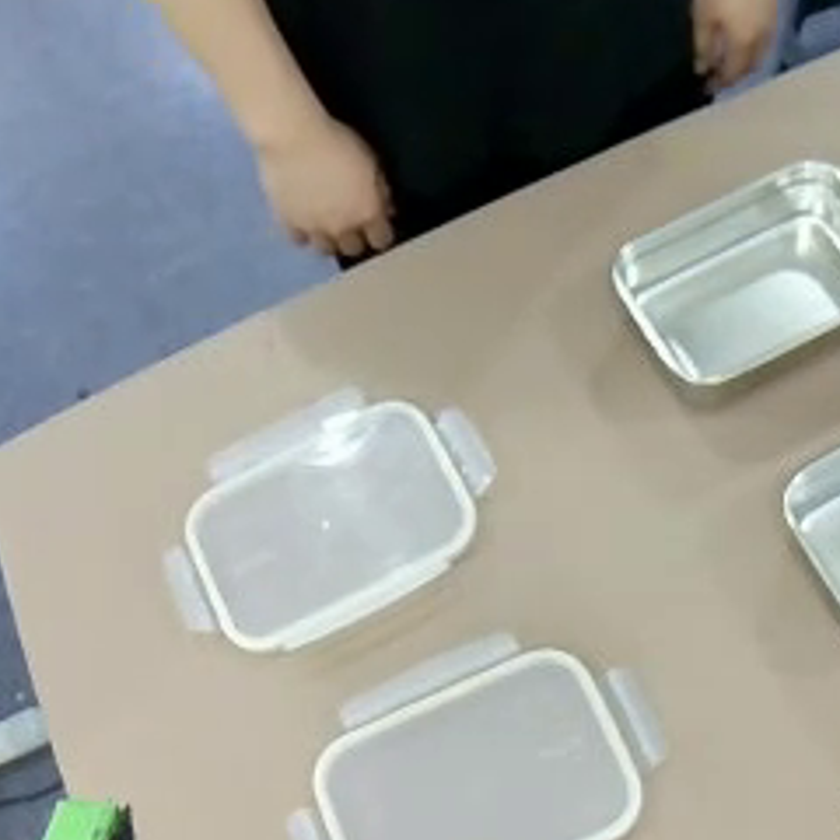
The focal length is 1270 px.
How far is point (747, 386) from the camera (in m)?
0.857
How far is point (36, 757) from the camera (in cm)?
180.8
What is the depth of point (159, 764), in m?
0.806
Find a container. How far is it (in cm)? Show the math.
Position in the image: (789, 260)
Edges: (725, 200), (799, 347)
Apparent span = sqrt((799 - 725)^2 + (347 - 200)^2) = 165 px
Real span: about 11.7 cm
Depth = focal length * real span / apparent span = 1270 * 11.7 / 165 = 90.1 cm
